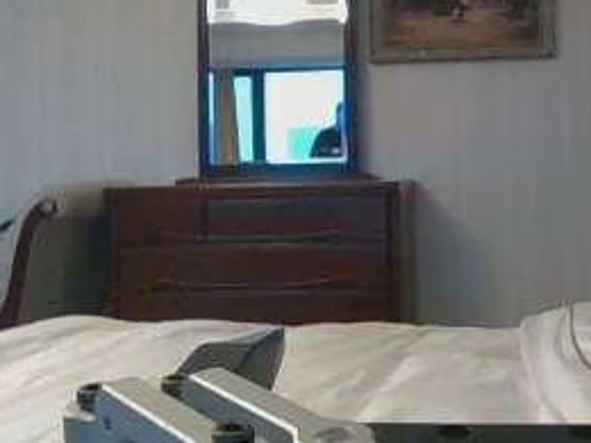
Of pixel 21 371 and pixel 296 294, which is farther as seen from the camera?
pixel 296 294

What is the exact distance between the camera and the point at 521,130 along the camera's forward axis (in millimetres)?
3567

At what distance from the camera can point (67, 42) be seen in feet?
13.165

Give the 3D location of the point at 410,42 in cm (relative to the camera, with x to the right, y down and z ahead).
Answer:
(47.8, -74.8, 365.1)

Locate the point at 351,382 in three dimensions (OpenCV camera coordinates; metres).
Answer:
(0.089, 0.242, 1.384)

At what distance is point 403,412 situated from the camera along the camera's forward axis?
1166mm

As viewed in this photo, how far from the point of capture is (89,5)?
3977mm

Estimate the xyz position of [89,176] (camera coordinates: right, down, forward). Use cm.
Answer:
(-85.7, -20.5, 402.7)

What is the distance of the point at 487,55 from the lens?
11.736ft

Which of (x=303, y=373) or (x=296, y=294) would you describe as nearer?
(x=303, y=373)

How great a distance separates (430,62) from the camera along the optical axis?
3640 mm

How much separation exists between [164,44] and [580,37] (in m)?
1.758

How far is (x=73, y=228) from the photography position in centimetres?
351.1

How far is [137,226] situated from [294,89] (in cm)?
84.5

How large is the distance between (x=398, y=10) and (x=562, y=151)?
89.8 centimetres

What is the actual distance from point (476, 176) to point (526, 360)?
2270 millimetres

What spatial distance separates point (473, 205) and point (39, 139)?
189.0 cm

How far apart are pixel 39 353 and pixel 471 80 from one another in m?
2.334

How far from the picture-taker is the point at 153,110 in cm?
393.7

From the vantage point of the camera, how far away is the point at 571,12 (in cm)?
348.2
